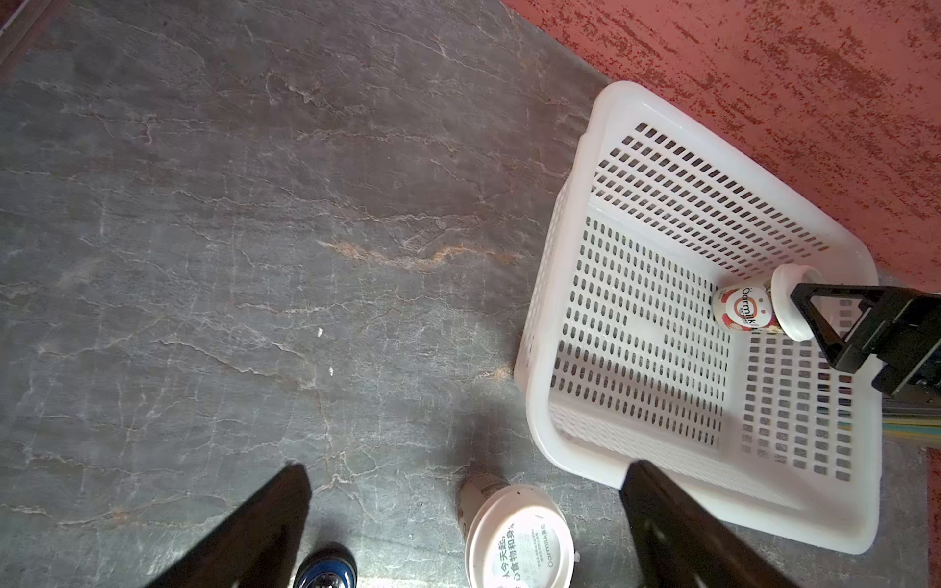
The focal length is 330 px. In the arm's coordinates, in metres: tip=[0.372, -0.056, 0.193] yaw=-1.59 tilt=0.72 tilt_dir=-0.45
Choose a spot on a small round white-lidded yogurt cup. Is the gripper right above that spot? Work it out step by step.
Small round white-lidded yogurt cup: pixel (517, 535)
Going straight down, the gripper lands at: (390, 400)
Error right in the image ≈ 0.076 m
Error up in the image ≈ -0.077 m
Image right, in the arm's axes = (cos(yaw), sin(yaw)) = (cos(-1.59), sin(-1.59)) = (-0.019, -1.000)
Image up, in the arm's axes = (-sin(yaw), cos(yaw)) = (1.000, -0.019)
Move = error right × image right + error up × image up = 0.076 × (-0.019, -1.000) + (-0.077) × (1.000, -0.019) = (-0.078, -0.075) m
New position = tip + move = (0.372, -0.056) + (-0.078, -0.075) = (0.294, -0.131) m
Length of the move = √((-0.078)² + (-0.075)²) = 0.108 m
Lined up (within 0.02 m)? 0.108 ≥ 0.02, so no
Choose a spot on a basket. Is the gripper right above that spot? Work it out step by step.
Basket: pixel (674, 219)
Going straight down, the gripper lands at: (390, 400)
Error right in the image ≈ 0.281 m
Error up in the image ≈ 0.162 m
Image right, in the arm's axes = (cos(yaw), sin(yaw)) = (cos(-1.59), sin(-1.59)) = (-0.019, -1.000)
Image up, in the arm's axes = (-sin(yaw), cos(yaw)) = (1.000, -0.019)
Move = error right × image right + error up × image up = 0.281 × (-0.019, -1.000) + 0.162 × (1.000, -0.019) = (0.157, -0.284) m
New position = tip + move = (0.372, -0.056) + (0.157, -0.284) = (0.529, -0.340) m
Length of the move = √(0.157² + (-0.284)²) = 0.325 m
Lined up (within 0.02 m)? 0.325 ≥ 0.02, so no
